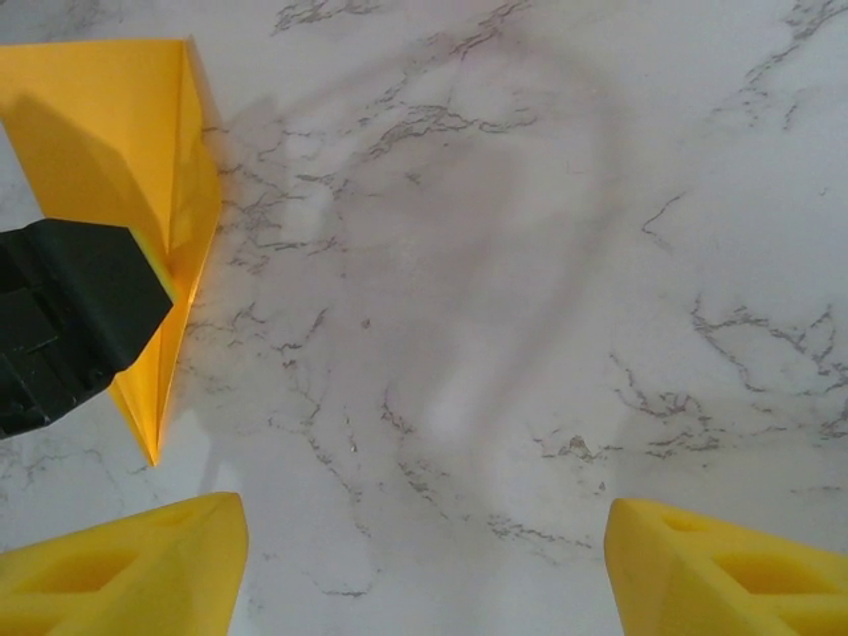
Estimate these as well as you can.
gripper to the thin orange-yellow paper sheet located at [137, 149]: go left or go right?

Left.

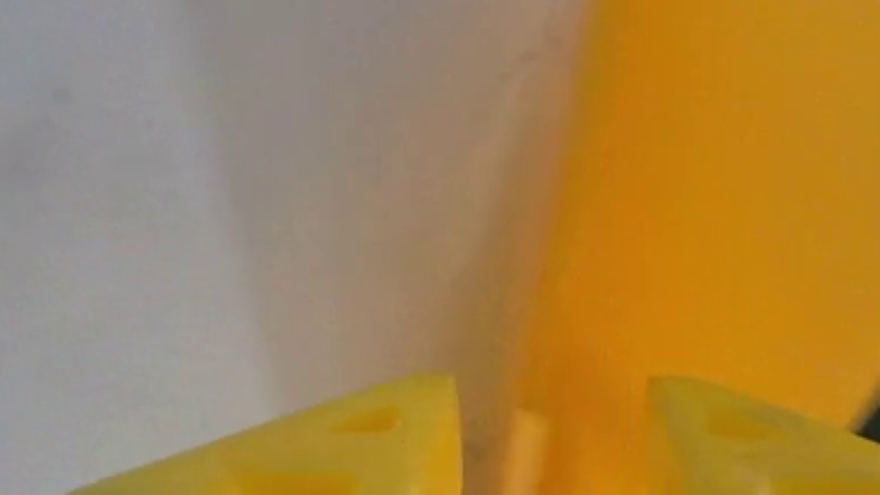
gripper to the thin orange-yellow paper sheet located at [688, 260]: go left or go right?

Right.

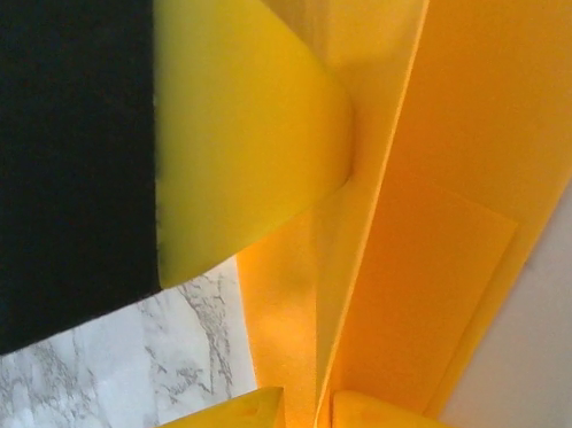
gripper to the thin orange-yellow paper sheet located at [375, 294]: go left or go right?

Right.

